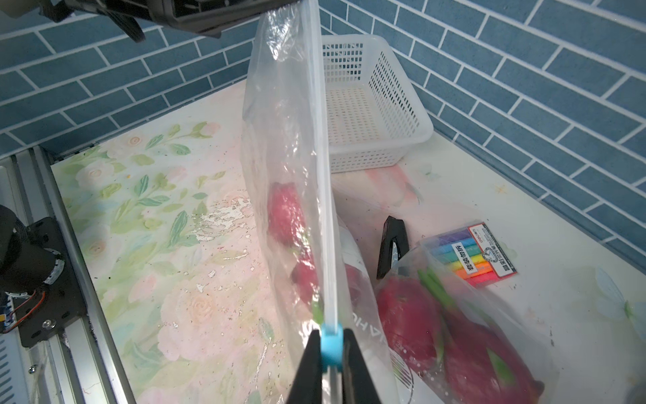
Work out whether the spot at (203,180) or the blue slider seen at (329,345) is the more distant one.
spot at (203,180)
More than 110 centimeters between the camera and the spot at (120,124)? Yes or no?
No.
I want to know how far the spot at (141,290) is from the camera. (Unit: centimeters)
35.4
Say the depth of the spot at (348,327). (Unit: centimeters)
9.0
